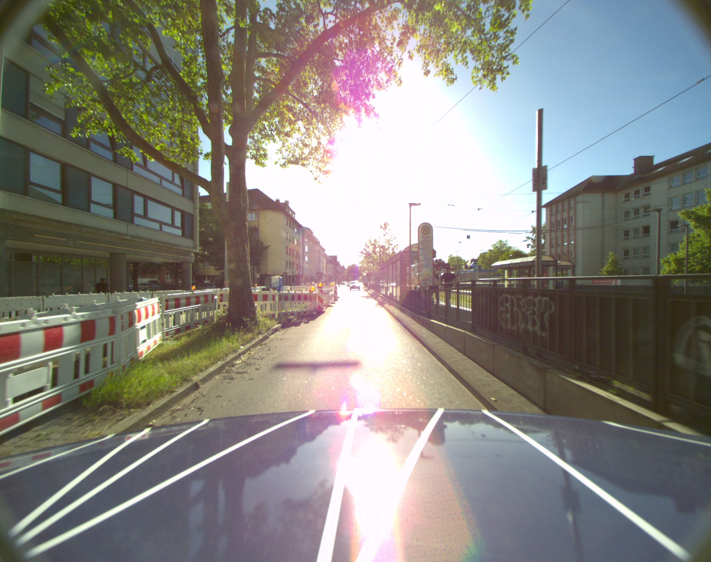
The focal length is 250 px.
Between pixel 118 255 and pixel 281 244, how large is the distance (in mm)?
32119

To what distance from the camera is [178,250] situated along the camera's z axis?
1639 centimetres

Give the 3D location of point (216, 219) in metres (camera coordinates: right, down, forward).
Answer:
(-3.52, -1.62, 6.26)

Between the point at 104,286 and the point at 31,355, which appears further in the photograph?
the point at 104,286

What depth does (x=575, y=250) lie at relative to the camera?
45480 millimetres

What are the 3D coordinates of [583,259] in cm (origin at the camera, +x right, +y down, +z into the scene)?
(4002, -423, 4404)

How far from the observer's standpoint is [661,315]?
1702mm

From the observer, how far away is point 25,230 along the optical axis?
9.05m

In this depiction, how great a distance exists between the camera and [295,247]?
172 ft

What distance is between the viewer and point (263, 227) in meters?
43.2

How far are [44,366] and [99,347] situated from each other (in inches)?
25.9

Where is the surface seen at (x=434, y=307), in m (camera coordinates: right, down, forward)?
(2.15, 0.65, 6.94)

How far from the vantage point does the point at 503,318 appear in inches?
144

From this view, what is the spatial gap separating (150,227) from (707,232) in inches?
1893

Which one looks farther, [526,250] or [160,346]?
[526,250]

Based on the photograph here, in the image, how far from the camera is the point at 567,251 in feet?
156

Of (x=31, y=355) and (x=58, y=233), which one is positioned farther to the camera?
(x=58, y=233)

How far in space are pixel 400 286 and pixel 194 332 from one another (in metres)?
8.84

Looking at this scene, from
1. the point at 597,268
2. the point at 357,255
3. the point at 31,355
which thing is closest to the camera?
the point at 31,355

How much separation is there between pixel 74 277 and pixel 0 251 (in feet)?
17.9

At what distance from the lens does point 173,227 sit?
53.5 feet

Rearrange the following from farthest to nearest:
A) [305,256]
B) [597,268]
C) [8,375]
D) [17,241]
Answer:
[305,256]
[597,268]
[17,241]
[8,375]

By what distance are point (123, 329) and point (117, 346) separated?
1.11 ft
